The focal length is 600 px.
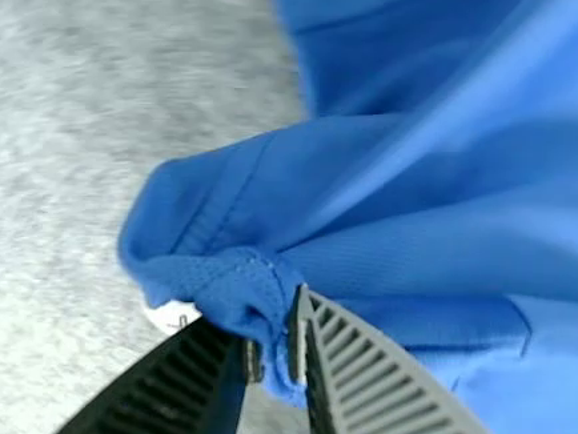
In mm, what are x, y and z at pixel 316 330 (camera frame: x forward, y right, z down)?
(113, 5, 22)

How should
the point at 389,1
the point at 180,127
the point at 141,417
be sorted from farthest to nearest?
the point at 180,127
the point at 389,1
the point at 141,417

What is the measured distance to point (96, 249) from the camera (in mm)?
225

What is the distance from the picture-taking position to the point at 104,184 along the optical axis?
21.8 cm

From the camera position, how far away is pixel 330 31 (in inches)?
7.53

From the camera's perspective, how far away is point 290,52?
0.655ft

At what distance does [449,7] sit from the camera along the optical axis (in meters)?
0.186

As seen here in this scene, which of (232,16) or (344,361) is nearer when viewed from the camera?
(344,361)

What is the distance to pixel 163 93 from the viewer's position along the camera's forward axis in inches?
8.18

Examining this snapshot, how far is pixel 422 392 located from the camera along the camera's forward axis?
95 mm

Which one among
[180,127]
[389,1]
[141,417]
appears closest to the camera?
[141,417]

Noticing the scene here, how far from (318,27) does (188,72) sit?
0.155ft

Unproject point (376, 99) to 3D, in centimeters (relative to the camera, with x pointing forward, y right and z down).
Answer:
(19.0, 2.8, -3.7)

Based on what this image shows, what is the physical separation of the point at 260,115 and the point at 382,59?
4.6 cm

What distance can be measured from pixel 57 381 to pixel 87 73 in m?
0.121

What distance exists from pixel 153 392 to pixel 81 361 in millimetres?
156

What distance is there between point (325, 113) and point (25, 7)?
0.106m

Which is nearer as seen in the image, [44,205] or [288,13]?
[288,13]

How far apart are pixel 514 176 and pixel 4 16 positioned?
17.5 centimetres

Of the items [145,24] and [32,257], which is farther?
[32,257]

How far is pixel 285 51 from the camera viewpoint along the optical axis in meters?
0.201

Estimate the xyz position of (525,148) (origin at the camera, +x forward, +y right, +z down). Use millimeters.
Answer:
(187, 74, -21)

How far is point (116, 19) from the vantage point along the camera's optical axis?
0.201 m
